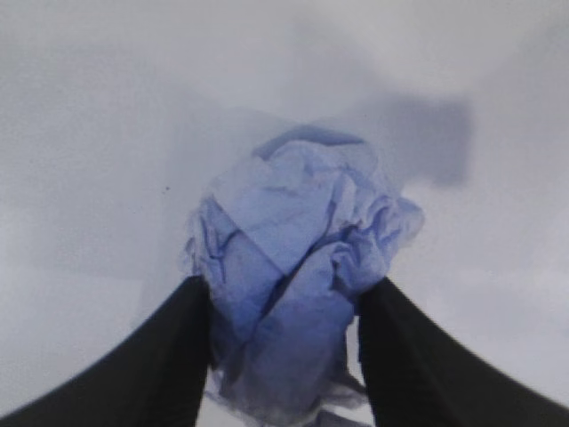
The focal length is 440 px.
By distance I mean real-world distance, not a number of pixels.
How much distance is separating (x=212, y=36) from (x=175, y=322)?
0.248 feet

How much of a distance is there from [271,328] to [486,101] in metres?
0.090

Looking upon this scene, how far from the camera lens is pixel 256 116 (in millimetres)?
127

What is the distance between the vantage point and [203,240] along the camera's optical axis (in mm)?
112

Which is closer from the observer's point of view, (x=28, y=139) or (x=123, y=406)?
(x=123, y=406)

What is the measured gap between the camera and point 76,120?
4.88 inches

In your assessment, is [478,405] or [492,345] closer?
[478,405]

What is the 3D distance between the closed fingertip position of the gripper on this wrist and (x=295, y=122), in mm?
48

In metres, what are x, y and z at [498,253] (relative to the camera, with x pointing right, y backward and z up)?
(0.070, -0.145, -0.019)

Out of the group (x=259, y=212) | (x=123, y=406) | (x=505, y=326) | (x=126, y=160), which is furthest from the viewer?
(x=505, y=326)

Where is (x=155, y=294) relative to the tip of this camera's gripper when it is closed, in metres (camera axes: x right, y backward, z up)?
(-0.041, -0.020, -0.006)

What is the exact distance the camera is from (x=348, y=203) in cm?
10.9

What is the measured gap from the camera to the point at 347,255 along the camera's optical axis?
10.7 cm

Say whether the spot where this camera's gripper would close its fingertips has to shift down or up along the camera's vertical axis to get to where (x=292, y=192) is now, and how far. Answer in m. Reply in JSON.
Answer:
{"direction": "up", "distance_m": 0.026}

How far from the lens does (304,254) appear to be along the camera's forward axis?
4.16 inches

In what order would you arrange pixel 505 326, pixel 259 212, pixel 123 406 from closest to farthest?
pixel 123 406
pixel 259 212
pixel 505 326

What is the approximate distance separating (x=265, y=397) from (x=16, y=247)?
0.088 m

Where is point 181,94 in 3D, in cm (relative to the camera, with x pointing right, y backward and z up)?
(-3.0, -12.4, 2.9)

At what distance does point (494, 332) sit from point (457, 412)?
105 millimetres

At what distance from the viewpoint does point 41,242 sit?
133 mm

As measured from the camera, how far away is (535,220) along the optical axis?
5.58 inches

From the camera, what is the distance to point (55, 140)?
0.410 feet

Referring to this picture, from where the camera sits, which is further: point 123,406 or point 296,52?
point 296,52

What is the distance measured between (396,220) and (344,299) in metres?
0.025

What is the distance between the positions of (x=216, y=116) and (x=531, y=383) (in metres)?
0.147

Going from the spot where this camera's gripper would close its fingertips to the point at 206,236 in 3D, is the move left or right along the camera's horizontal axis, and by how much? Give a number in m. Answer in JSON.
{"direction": "left", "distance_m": 0.019}

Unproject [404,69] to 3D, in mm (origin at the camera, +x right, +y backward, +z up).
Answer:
(34, -126, 36)
